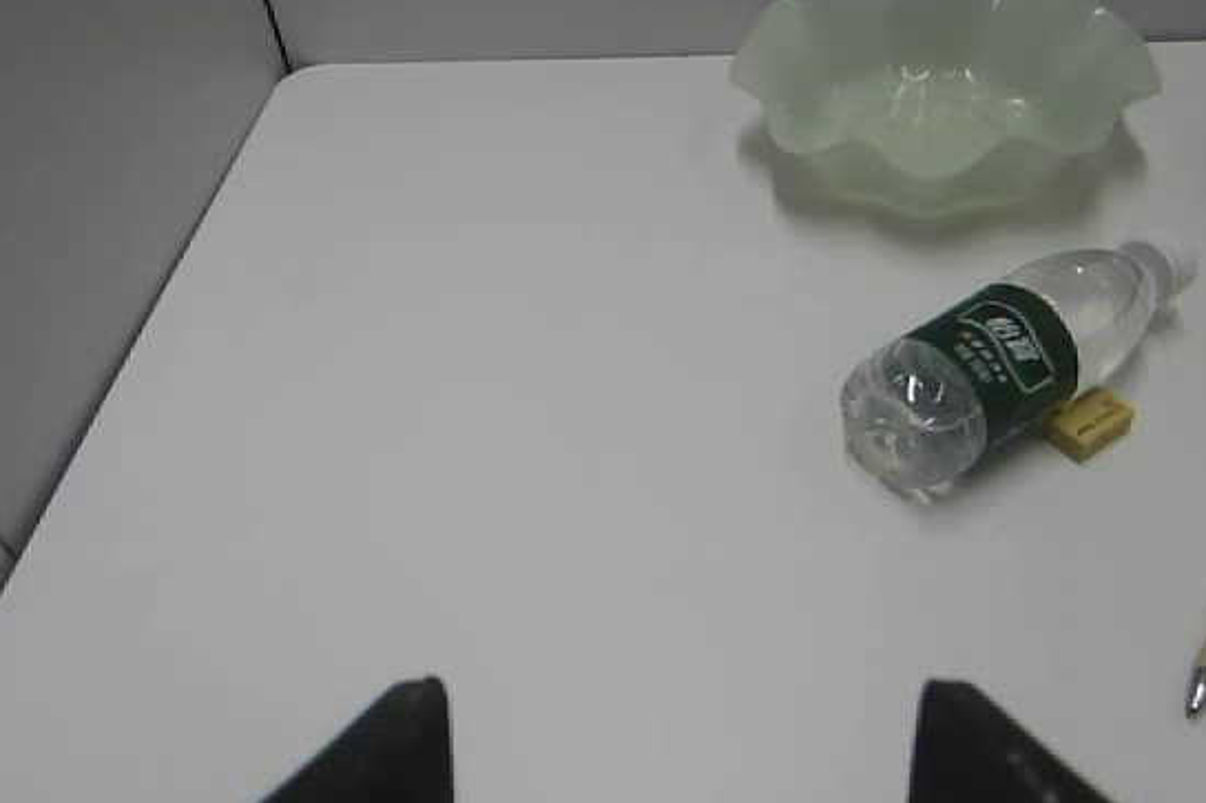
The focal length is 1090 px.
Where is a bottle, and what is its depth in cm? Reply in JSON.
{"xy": [1047, 330], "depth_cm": 42.8}
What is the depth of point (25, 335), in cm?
46.8
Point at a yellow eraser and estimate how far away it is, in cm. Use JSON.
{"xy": [1098, 416], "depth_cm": 45.1}
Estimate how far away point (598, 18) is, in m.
0.679
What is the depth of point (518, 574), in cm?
42.8
